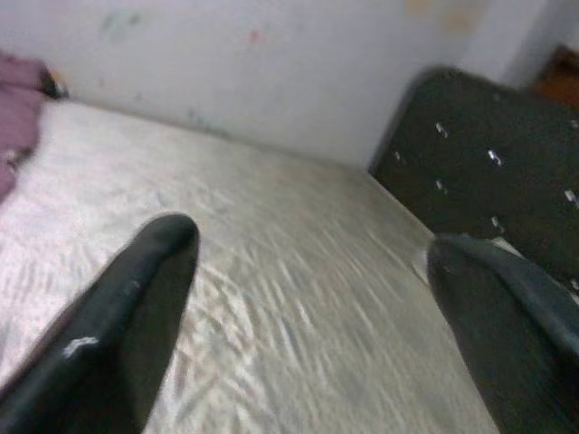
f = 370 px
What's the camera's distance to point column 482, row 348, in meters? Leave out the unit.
0.080
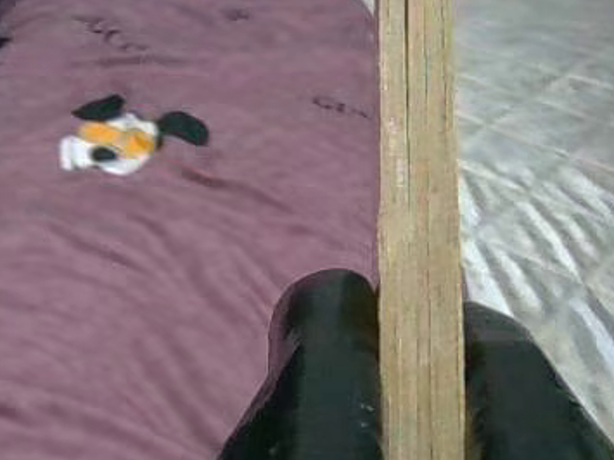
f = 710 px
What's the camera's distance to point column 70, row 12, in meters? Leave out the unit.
0.862
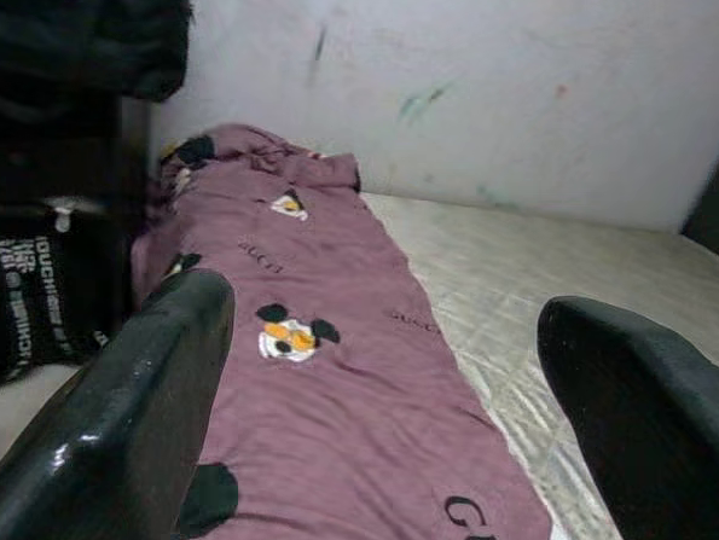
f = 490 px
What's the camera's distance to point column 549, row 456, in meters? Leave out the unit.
0.688
